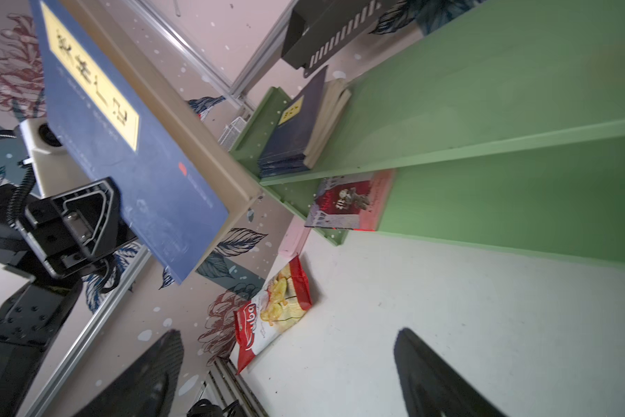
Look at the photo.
State the lateral offset of the blue book at <119, 142> with respect to the gripper tips. I need it in centimeters. Reply in plain English.
It's 12.1 cm left.
Need the vertical delta between the gripper's pointing axis and the blue book at <119, 142> in end-effector coordinates. I need it in centimeters. Reply in plain English.
5.1 cm up in the wrist view.
